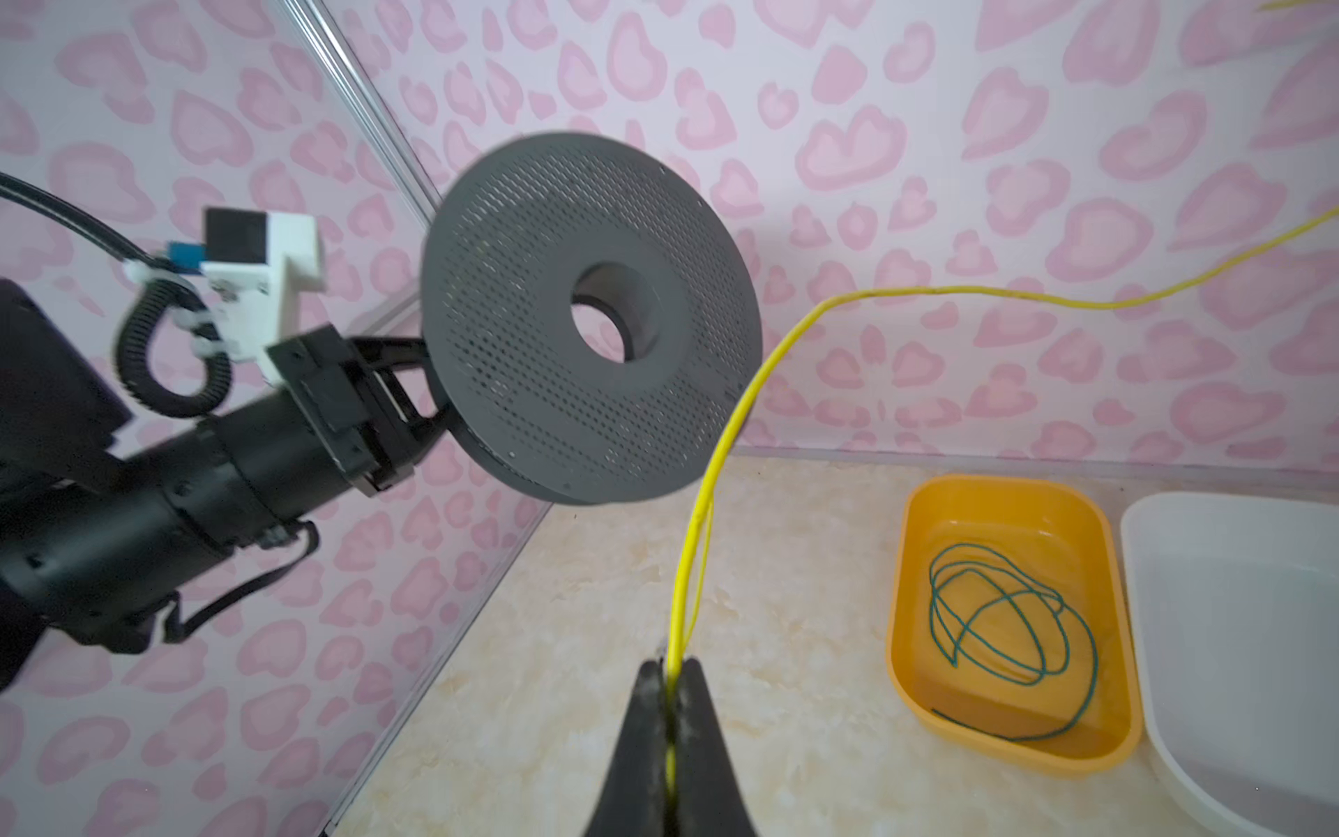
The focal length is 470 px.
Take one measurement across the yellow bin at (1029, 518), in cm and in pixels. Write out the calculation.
Real span ≈ 24.8 cm
Edges: (1009, 761), (1029, 479)
Span in pixels = √((1029 − 1009)² + (761 − 479)²) = 283 px
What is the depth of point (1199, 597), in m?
0.403
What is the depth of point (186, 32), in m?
0.521
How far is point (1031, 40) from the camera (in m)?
0.359
